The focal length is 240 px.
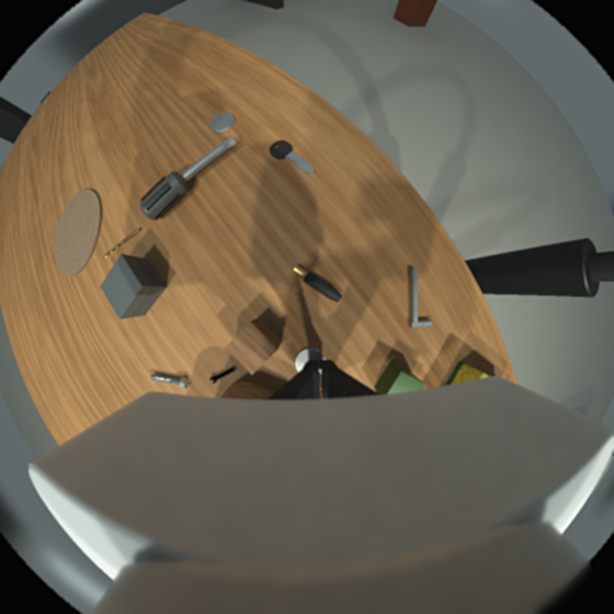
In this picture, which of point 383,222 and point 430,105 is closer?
point 383,222

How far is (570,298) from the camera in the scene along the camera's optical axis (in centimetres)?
112.0

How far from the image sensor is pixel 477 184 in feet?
3.513

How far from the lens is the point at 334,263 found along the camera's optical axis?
0.174 m

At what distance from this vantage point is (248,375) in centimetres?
17.8

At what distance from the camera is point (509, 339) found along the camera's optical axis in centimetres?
112.6

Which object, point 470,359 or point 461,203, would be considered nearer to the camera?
point 470,359

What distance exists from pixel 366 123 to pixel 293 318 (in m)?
1.426

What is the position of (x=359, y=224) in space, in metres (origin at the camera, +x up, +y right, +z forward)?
(0.064, 0.040, 0.172)

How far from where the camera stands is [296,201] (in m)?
0.171

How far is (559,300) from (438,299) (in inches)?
84.65

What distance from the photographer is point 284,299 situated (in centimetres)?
17.5

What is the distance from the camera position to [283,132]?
6.56 inches

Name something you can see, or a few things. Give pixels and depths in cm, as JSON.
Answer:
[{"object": "coin", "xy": [308, 355], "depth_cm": 17.5}, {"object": "bolt", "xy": [220, 375], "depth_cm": 17.3}, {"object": "plug", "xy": [318, 284], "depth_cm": 16.5}, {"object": "block", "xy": [253, 345], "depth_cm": 15.1}, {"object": "cube", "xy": [132, 286], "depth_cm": 13.8}, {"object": "hex key", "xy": [414, 304], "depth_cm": 17.0}]

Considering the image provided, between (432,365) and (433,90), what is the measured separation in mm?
2012

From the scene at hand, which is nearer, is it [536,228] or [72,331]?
[72,331]

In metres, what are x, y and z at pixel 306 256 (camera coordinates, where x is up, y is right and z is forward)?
(0.038, 0.000, 0.173)

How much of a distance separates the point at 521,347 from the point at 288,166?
5.939ft
